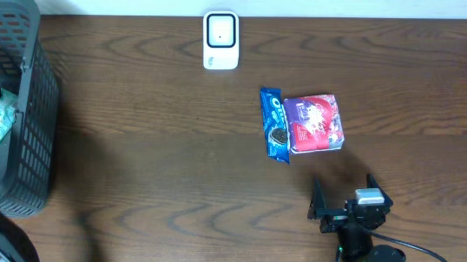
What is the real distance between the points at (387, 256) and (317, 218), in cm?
15.3
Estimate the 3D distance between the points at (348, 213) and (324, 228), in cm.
5.3
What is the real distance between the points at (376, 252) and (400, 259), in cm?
3.6
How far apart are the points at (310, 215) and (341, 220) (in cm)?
5.9
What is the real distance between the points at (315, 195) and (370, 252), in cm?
15.1
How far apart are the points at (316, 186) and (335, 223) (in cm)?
7.8
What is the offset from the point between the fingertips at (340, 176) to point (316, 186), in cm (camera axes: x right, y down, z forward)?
-5.3, 1.8, -2.2
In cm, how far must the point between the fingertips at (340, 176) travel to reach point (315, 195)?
7.7
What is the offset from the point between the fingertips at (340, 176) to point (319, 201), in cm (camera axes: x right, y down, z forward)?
-5.5, 4.3, -4.8
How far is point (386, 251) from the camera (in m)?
0.601
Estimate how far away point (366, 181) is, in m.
0.759
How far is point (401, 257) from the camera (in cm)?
59.7
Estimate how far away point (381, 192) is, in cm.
71.6
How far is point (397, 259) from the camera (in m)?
0.595
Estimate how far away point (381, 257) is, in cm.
59.8
